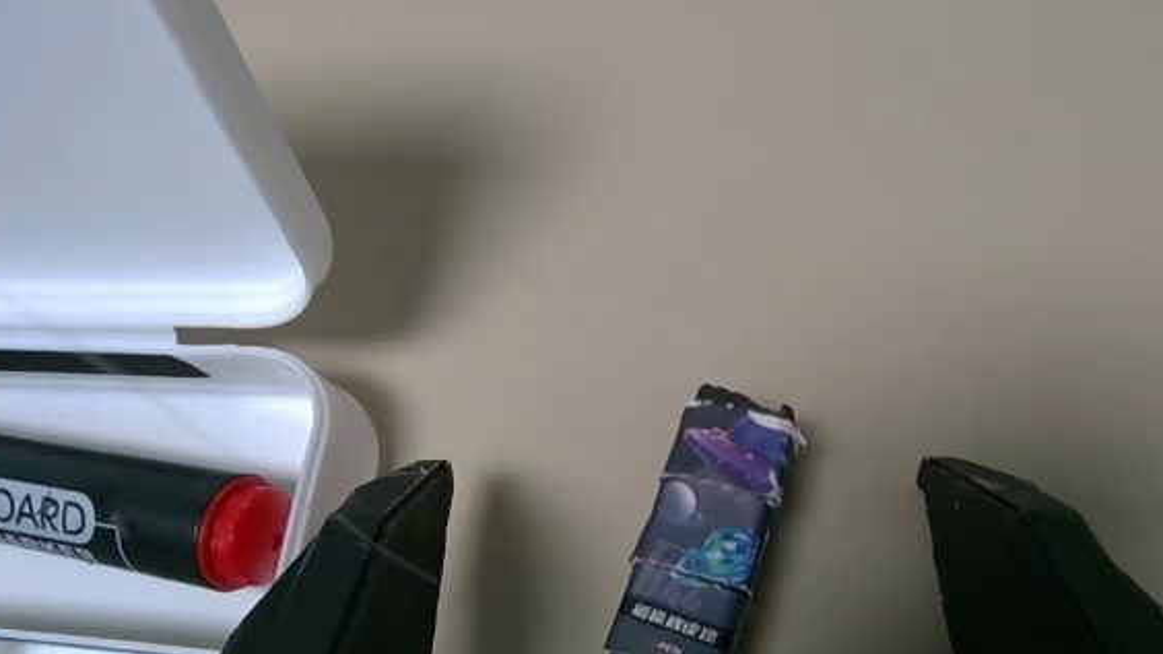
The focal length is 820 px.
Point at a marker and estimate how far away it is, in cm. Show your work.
Location: (188, 525)
Opposite edges: (117, 565), (134, 459)
Span in the image = sqrt((134 - 117)**2 + (565 - 459)**2) = 107 px
Real span ~ 1.6 cm
Depth = focal length * real span / span in the image = 820 * 1.6 / 107 = 12.3 cm
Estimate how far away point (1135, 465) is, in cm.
11.4
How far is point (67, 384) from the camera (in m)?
0.141
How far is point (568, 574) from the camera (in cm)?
12.2
